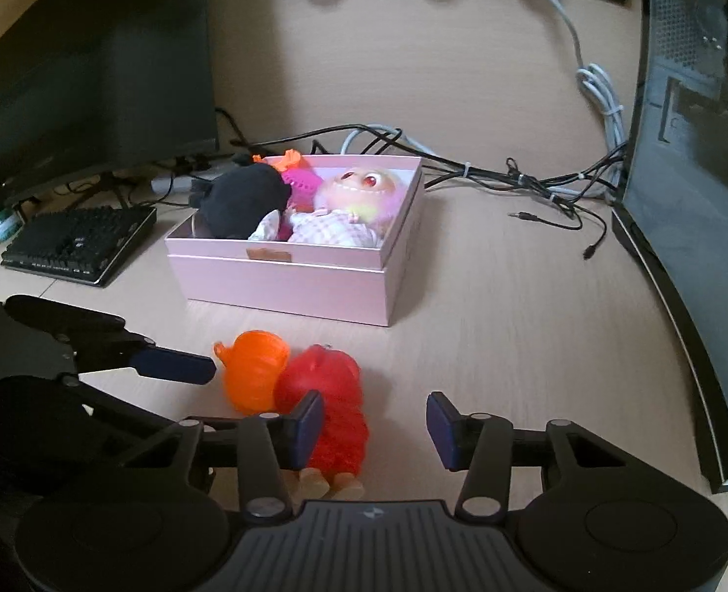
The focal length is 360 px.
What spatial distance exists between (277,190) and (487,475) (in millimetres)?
306

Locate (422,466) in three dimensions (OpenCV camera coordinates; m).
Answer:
(0.033, 0.097, 0.191)

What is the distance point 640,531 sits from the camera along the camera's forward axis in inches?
1.49

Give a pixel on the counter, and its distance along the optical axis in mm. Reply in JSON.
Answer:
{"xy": [516, 324], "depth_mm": 272}

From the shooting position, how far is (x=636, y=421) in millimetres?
190

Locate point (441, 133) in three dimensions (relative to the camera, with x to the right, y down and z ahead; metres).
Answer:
(0.105, -0.224, 0.462)

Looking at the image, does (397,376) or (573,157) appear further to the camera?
(573,157)

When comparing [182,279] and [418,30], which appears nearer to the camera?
[182,279]

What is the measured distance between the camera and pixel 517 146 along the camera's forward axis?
439 millimetres

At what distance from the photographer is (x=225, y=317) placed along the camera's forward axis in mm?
303

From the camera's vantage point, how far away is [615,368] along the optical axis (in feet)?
0.746

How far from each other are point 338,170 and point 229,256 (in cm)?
19.0

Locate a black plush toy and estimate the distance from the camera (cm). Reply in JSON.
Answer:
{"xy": [243, 204], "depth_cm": 29.6}

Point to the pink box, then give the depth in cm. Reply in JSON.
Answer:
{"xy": [290, 285], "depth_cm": 27.7}

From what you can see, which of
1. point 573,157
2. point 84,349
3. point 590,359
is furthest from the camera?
point 573,157

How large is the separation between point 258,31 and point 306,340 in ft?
1.524

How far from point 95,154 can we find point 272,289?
0.474 meters

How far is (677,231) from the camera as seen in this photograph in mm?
235

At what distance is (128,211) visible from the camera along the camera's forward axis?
425mm

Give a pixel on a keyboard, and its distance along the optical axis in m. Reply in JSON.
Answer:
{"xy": [79, 241], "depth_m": 0.401}

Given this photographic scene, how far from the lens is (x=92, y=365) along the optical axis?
6.03 inches

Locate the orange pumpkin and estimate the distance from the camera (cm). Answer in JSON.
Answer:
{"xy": [256, 369], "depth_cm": 18.6}

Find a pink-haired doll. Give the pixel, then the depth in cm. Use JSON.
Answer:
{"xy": [354, 201], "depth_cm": 32.2}
